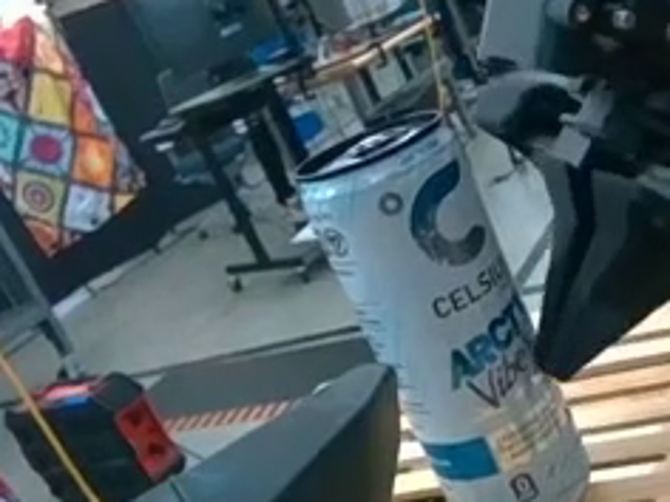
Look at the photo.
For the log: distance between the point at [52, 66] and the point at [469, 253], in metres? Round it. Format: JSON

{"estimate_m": 5.7}

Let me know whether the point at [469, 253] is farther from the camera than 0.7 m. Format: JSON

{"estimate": false}

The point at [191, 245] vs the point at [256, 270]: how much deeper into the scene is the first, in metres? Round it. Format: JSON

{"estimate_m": 1.0}

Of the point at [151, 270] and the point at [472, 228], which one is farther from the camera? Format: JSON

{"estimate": "point at [151, 270]"}

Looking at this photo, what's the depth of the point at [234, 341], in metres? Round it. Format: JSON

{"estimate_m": 4.0}

